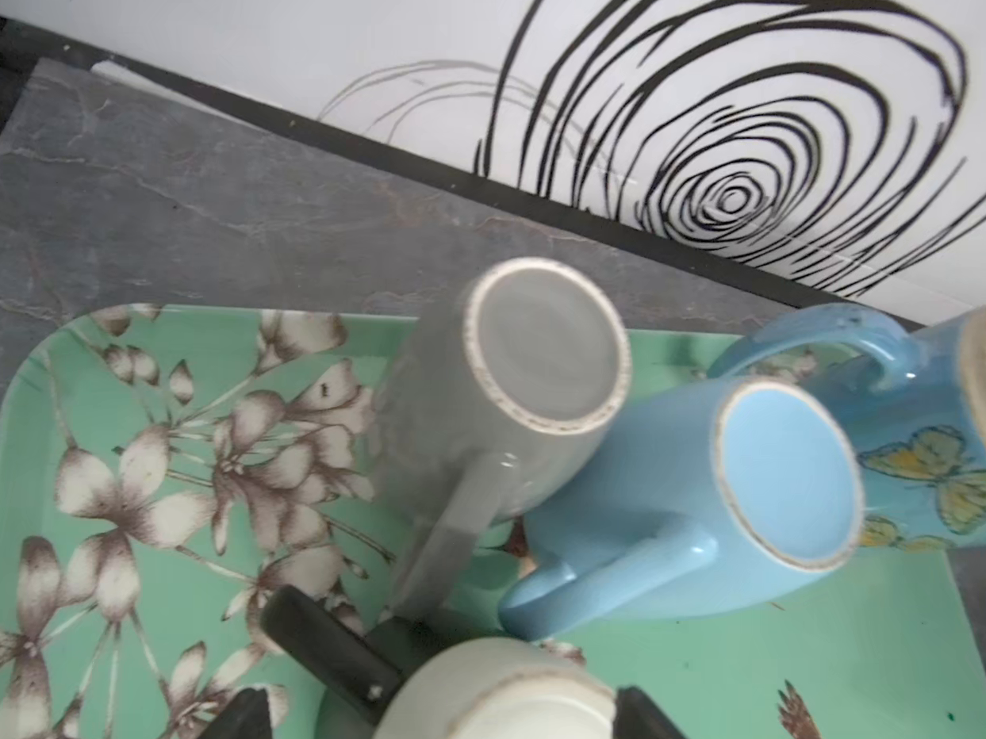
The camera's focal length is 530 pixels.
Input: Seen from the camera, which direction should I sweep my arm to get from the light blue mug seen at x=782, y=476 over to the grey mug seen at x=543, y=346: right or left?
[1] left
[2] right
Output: 1
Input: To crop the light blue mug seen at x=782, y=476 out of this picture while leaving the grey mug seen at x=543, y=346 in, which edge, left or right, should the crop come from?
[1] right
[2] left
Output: 1
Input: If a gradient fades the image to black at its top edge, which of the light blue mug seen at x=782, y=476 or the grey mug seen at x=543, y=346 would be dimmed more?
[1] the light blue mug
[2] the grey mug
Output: 2
